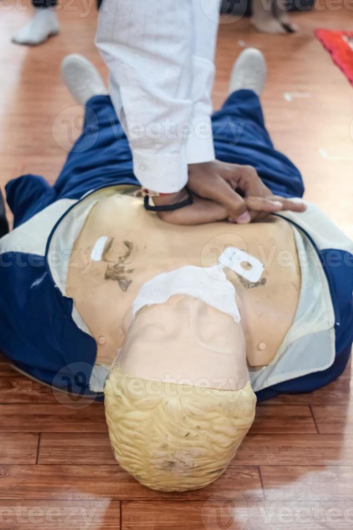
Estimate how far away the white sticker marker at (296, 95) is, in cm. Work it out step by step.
Edges: (283, 96), (310, 96)
Physical size parallel to the image plane: about 11.4 cm
Size in the image = 310 - 283 = 27 px
Focal length: about 660 px
Depth = focal length * physical size / size in the image = 660 * 11.4 / 27 = 278.7 cm
